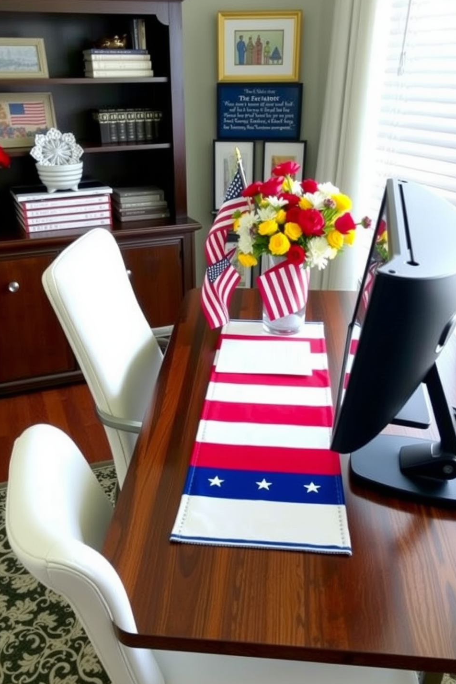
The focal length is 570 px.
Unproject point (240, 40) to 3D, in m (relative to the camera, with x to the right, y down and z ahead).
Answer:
(0.06, -1.45, 2.74)

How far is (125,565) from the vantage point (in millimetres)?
841

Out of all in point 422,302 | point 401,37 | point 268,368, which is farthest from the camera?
point 401,37

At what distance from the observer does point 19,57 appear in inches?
92.9

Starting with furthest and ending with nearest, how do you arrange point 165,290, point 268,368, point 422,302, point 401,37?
point 165,290 > point 401,37 > point 268,368 > point 422,302

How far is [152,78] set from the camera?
2.42 metres

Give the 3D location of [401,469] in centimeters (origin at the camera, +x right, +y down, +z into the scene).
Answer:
(31, 23, 101)

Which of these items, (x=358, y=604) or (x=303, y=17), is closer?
(x=358, y=604)

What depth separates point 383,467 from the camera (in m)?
1.02

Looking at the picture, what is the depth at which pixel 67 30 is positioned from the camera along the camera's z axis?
8.27 ft

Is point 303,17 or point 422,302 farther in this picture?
point 303,17

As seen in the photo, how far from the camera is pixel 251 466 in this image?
1035 millimetres

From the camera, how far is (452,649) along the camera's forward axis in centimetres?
72

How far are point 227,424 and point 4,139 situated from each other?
1.94m

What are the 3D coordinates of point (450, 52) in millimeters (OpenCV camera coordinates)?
(796, -1034, 2045)

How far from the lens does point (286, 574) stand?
823 mm

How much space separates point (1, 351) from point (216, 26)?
1.84 meters

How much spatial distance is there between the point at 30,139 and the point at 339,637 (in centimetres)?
241

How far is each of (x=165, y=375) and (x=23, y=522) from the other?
66cm

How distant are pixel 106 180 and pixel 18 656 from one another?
84.8 inches

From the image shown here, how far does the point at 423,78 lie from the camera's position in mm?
2187

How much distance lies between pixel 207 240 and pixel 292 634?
1.07 metres

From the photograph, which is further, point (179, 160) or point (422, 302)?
point (179, 160)
